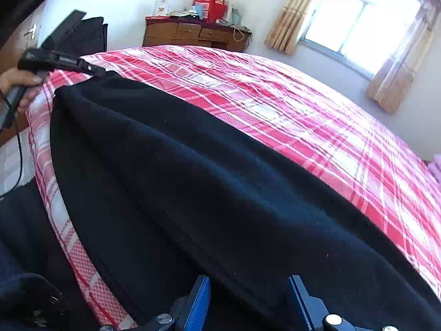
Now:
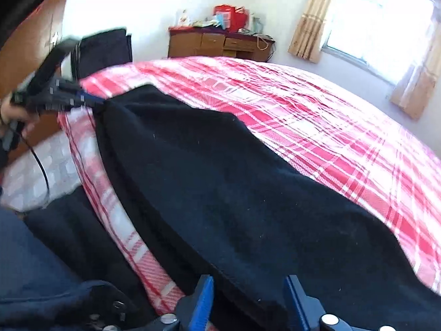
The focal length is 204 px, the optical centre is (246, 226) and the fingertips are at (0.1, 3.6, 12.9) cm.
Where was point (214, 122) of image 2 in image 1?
[169, 105]
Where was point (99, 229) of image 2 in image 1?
[43, 219]
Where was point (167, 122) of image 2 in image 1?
[120, 106]
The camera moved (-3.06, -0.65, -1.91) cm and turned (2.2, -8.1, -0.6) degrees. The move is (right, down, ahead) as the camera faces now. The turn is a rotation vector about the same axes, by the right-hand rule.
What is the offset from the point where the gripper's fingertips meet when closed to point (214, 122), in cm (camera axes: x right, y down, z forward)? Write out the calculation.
Same point in image 1: (169, 105)
Lens distortion: too large to triangulate
Estimated depth: about 22.7 cm
Right of the camera: about -4.0 cm
Down from the camera: about -12.9 cm
From the fingertips = (right, down, depth) - fingertips = (-4.0, -12.9, 22.7) - (0.1, 3.6, 12.9) = (-4.1, -16.5, 9.8) cm
Between the fingers? no
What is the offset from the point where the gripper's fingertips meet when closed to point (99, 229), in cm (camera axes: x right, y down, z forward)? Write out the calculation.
Same point in image 1: (43, 219)
Lens distortion: too large to triangulate
Estimated depth: about 17.2 cm
Right of the camera: about -15.3 cm
Down from the camera: about 0.3 cm
From the fingertips = (right, down, depth) - fingertips = (-15.3, 0.3, 17.2) - (0.1, 3.6, 12.9) = (-15.4, -3.3, 4.3) cm
Between the fingers? no
